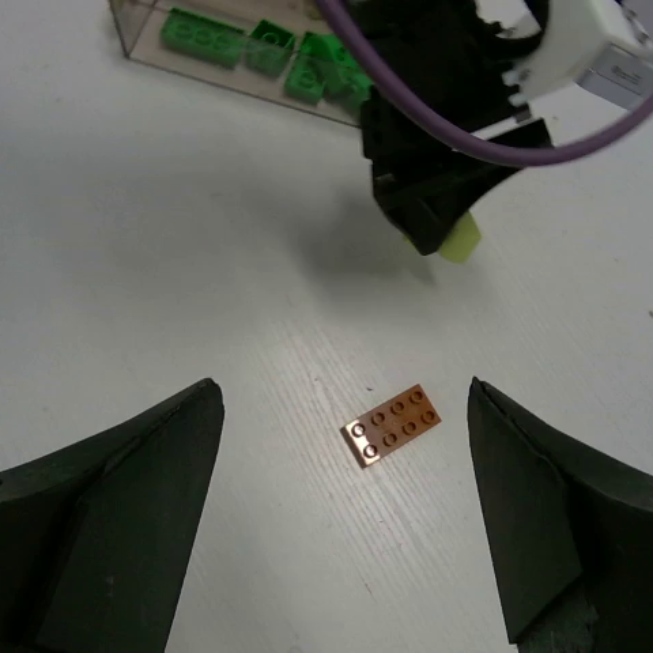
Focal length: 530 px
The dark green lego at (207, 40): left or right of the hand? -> left
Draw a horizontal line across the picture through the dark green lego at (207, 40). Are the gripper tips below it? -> yes
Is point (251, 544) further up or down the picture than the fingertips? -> down
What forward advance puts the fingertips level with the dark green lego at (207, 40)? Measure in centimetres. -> 37.9
